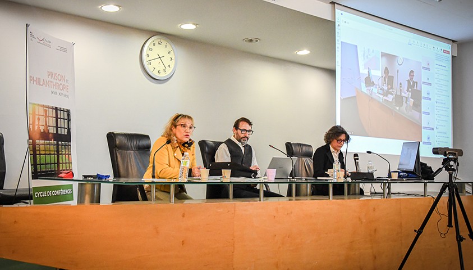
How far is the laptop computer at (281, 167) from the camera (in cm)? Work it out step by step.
Edges: (266, 168), (292, 168)
True size across the line of sight: about 19.7 cm
Apparent size = 292 - 266 = 26 px
Focal length: about 440 px
Depth = focal length * true size / apparent size = 440 * 19.7 / 26 = 333.4 cm
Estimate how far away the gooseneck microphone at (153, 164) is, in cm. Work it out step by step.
Edges: (169, 139), (152, 178)
True size across the line of sight: about 28.1 cm
Apparent size = sqrt((169 - 152)^2 + (178 - 139)^2) = 43 px
Depth = focal length * true size / apparent size = 440 * 28.1 / 43 = 287.5 cm
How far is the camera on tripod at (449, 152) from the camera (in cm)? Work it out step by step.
Edges: (431, 151), (463, 152)
True size across the line of sight: about 22.3 cm
Apparent size = sqrt((463 - 431)^2 + (152 - 151)^2) = 32 px
Depth = focal length * true size / apparent size = 440 * 22.3 / 32 = 306.6 cm
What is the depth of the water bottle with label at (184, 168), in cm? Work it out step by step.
Edges: (186, 152), (182, 181)
True size across the line of sight: about 14.9 cm
Apparent size = sqrt((186 - 182)^2 + (181 - 152)^2) = 29 px
Depth = focal length * true size / apparent size = 440 * 14.9 / 29 = 226.1 cm
